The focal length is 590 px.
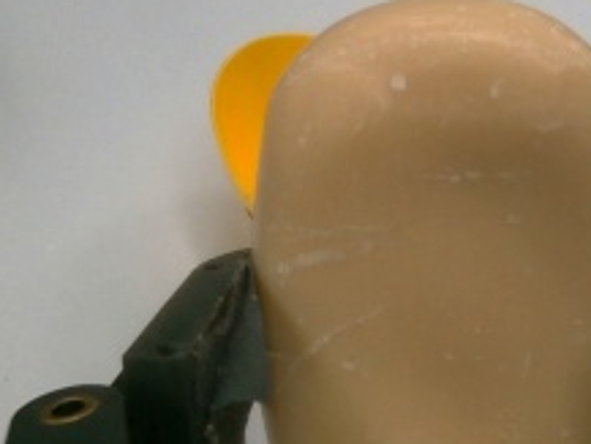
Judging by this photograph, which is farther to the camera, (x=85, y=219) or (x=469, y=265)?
(x=85, y=219)

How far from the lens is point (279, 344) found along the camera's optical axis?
3.20 inches

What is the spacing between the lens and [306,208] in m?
0.076

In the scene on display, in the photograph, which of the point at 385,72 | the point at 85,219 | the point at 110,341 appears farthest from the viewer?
the point at 85,219

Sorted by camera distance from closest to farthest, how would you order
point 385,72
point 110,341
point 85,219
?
1. point 385,72
2. point 110,341
3. point 85,219

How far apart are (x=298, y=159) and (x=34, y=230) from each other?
21.0 centimetres

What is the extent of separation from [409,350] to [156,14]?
1.032ft

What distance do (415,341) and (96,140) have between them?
0.245m

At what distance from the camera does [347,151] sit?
0.073m

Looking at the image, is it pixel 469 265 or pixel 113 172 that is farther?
pixel 113 172

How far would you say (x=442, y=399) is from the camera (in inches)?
2.88

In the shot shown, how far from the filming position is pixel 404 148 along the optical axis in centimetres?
7.1

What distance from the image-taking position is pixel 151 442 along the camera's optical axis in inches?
2.69

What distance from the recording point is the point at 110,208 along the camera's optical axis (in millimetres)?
262

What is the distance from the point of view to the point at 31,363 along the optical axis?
22.0 centimetres

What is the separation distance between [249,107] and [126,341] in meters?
0.100

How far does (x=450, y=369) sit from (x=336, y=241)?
22 millimetres

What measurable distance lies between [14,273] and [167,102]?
0.350 feet

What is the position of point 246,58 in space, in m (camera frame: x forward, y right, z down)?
(0.242, -0.018, -0.064)

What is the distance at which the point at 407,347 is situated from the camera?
0.074m

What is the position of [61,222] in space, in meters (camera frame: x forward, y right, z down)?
(0.259, -0.095, 0.000)

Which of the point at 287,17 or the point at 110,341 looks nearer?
the point at 110,341

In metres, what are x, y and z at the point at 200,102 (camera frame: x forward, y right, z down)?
(0.299, -0.045, -0.058)
